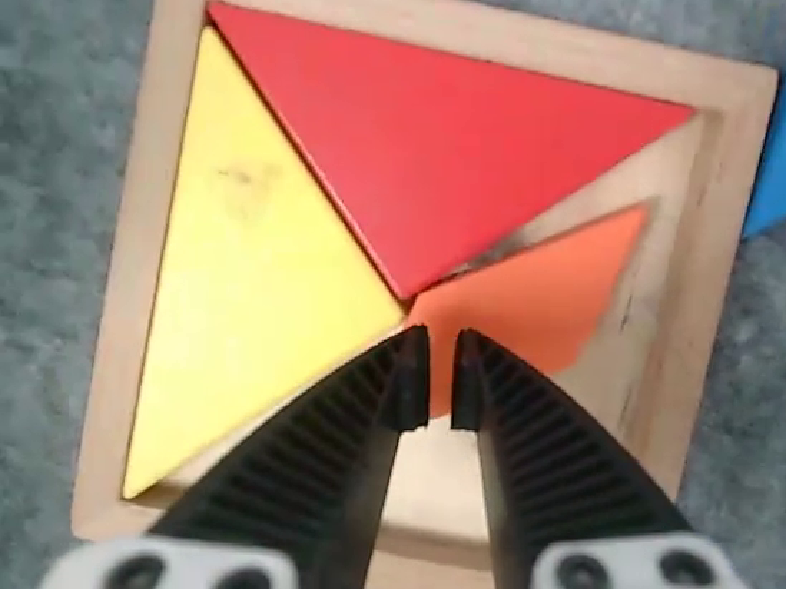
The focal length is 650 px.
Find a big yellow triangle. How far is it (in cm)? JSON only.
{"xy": [245, 275], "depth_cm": 13.2}
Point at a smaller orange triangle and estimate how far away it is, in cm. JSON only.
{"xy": [537, 296], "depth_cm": 13.1}
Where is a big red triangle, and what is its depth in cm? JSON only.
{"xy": [431, 133], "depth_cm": 12.8}
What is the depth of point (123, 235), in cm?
13.2
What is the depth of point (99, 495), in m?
0.135
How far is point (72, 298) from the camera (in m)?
0.142
